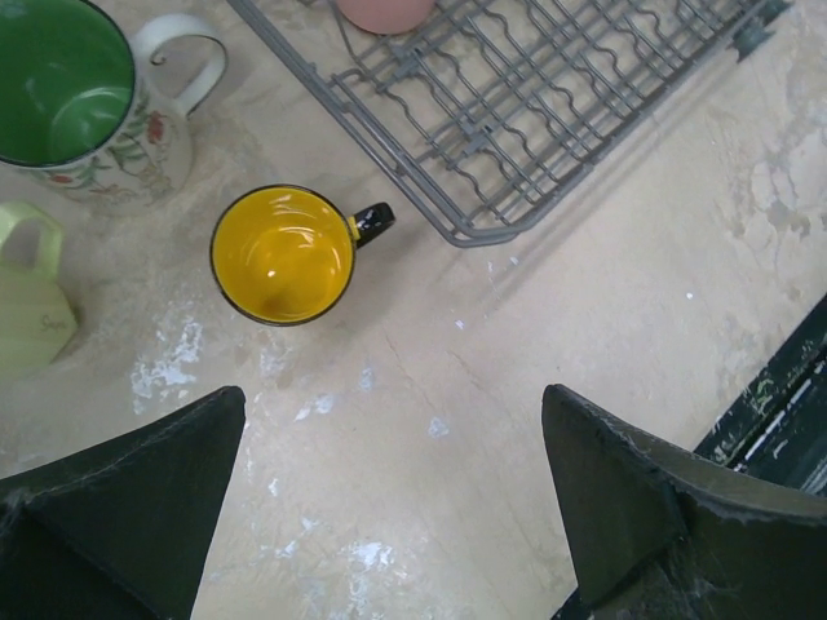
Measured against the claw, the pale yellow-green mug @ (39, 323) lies left.
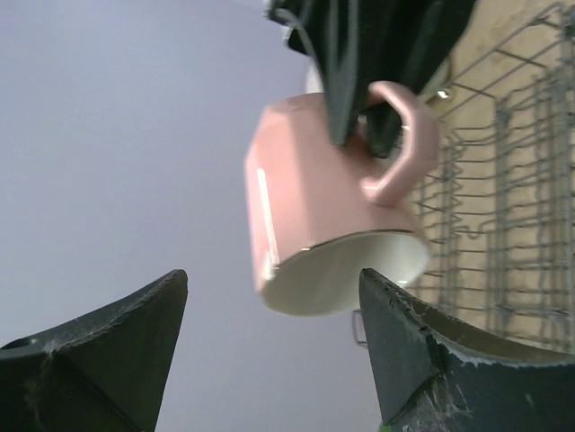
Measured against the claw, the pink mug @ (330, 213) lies right.
